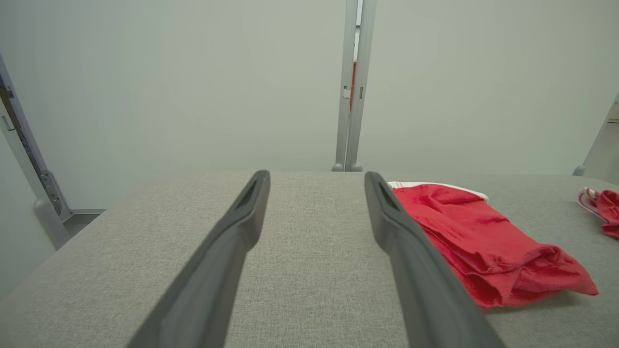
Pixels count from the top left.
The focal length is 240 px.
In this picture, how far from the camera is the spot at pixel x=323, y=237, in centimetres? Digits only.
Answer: 30.4
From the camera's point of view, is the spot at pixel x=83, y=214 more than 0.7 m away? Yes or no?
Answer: Yes.
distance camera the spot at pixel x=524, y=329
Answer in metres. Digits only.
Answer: 0.202
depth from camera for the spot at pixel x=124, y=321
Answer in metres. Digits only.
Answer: 0.209
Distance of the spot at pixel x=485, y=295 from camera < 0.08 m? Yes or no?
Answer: No.
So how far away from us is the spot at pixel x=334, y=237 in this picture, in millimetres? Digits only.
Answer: 305
